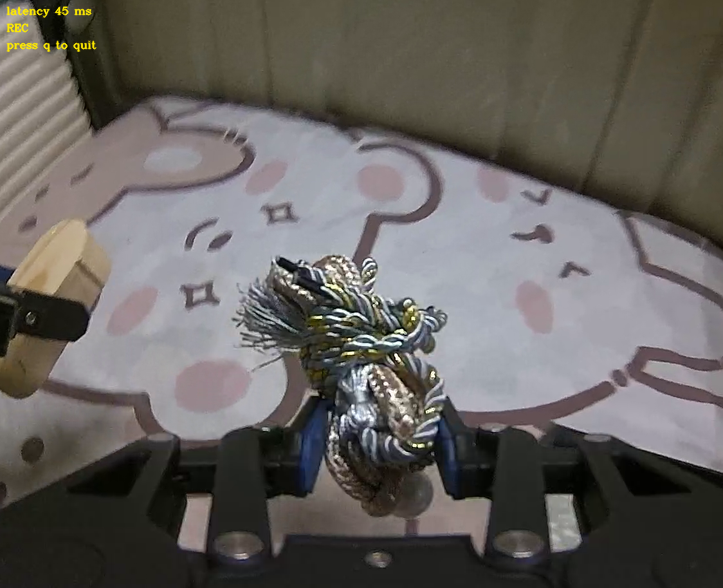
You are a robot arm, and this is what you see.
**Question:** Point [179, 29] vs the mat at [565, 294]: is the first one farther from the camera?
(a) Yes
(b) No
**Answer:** (a)

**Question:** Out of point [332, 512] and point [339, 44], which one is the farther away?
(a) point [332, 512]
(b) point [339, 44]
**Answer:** (b)

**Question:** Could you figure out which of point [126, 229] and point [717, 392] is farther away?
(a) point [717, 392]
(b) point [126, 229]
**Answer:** (b)

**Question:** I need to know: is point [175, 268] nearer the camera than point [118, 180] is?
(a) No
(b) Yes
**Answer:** (b)

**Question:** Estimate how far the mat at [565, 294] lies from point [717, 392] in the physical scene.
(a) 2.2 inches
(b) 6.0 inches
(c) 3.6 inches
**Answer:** (b)

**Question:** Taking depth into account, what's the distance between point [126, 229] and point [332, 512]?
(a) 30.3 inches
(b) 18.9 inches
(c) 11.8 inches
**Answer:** (c)

